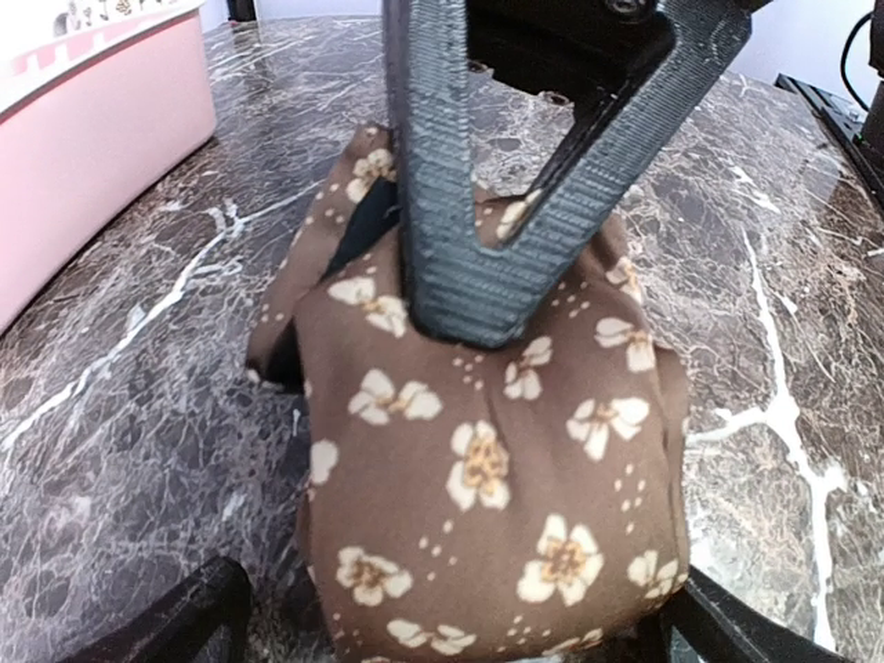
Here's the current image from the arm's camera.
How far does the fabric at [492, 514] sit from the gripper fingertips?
4.9 centimeters

